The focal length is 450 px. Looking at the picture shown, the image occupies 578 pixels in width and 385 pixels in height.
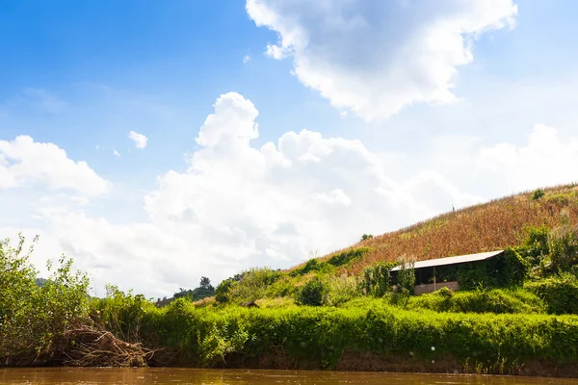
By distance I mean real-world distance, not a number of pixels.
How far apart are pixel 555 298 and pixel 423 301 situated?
6597 millimetres

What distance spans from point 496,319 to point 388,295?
8635 mm

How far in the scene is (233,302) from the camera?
122 ft

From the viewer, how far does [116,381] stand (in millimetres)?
14617

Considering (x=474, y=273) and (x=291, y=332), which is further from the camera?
(x=474, y=273)

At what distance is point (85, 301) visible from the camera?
21641mm

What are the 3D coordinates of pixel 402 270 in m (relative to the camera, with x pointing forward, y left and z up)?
(29.52, -7.44, -5.16)

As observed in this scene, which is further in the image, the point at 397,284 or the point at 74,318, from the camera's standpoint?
the point at 397,284

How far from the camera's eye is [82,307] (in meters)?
21.6

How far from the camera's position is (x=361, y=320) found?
20.4 meters

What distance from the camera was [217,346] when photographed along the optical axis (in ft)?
67.9

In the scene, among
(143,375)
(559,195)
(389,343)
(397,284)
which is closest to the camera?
(143,375)

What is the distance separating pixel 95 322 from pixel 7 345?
3838 mm

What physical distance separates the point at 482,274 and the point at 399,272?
5200mm

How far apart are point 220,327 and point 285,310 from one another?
326 cm

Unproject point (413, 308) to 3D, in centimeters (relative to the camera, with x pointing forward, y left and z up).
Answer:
(2478, -688, -641)

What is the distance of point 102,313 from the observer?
2306cm

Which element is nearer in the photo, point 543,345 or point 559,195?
point 543,345

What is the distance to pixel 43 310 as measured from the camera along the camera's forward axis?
67.6 feet

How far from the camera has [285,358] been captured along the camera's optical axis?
68.7ft

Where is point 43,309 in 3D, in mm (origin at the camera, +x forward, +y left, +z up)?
(20578, 11234, -5363)

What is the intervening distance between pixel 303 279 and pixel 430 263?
14425mm

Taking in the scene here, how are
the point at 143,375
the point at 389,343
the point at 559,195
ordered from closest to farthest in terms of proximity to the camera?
the point at 143,375, the point at 389,343, the point at 559,195
